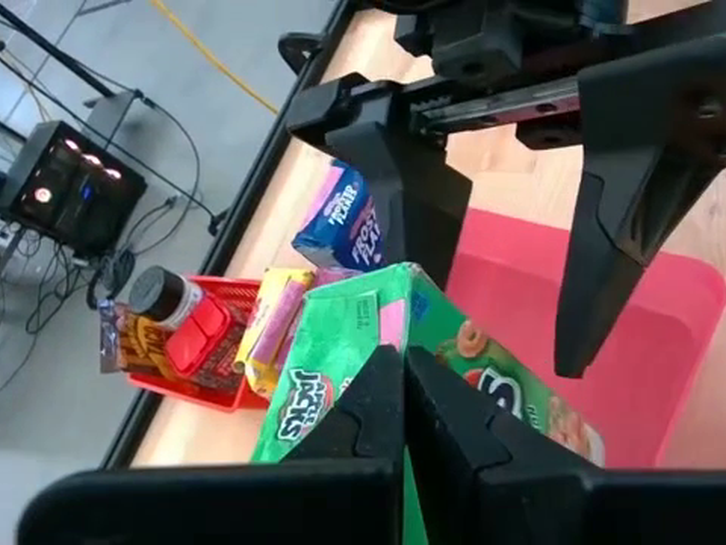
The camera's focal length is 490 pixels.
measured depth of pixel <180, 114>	2641 millimeters
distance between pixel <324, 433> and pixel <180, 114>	2894 millimeters
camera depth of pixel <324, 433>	67 millimeters
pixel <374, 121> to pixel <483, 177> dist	283 millimeters
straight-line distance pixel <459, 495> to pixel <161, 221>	2423 millimeters
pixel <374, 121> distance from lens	167 millimeters
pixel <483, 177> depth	430 millimeters
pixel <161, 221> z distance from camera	2276 millimeters
